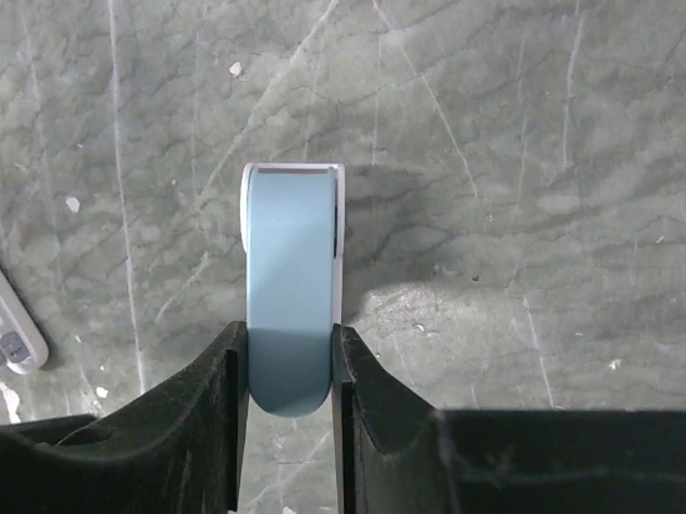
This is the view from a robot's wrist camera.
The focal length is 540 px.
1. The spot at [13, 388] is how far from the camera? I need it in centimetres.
28.5
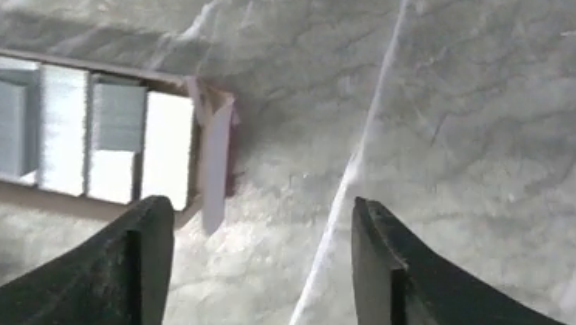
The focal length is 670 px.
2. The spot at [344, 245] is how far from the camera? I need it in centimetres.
18.5
